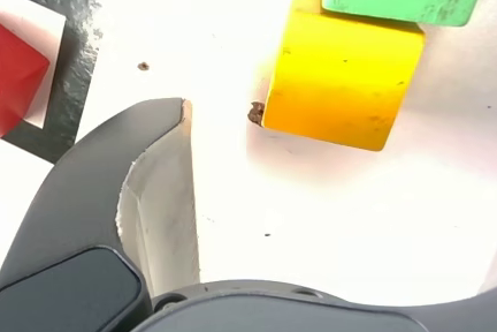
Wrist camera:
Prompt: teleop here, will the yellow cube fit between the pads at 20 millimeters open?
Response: Nope.

